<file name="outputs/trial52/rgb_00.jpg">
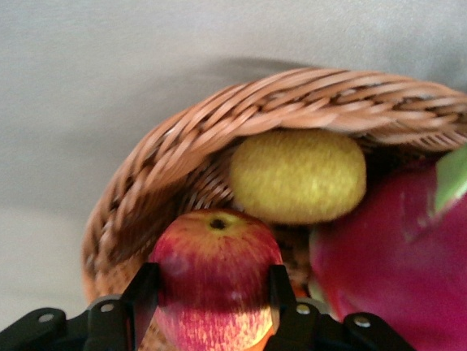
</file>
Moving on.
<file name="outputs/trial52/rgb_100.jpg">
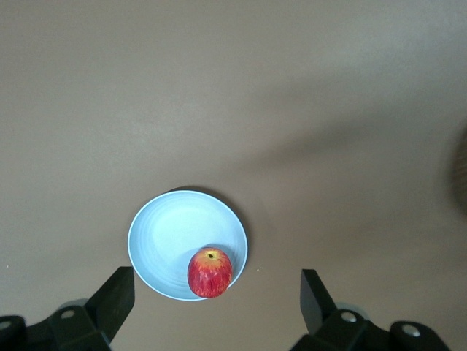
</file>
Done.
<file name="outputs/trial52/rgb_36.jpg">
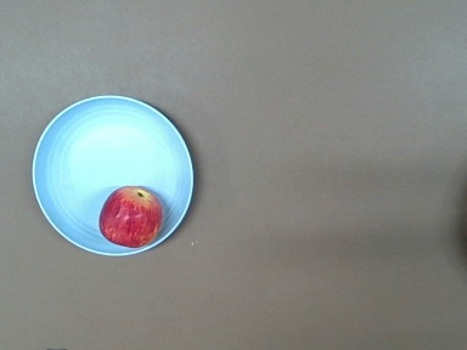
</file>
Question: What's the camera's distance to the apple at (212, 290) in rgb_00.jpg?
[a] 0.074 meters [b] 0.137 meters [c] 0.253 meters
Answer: b

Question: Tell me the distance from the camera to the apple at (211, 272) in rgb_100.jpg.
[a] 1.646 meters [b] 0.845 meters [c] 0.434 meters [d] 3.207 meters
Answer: c

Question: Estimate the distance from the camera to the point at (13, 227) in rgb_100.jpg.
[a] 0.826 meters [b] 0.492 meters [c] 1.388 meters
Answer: b

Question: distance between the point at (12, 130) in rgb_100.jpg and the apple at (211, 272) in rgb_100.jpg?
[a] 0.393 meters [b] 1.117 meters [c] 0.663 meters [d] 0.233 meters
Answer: a

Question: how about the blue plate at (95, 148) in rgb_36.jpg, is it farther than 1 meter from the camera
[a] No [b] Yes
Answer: a

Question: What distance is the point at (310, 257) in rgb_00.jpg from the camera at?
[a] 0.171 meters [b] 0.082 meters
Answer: a

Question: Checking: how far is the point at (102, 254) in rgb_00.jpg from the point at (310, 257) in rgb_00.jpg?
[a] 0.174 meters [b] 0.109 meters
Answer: b

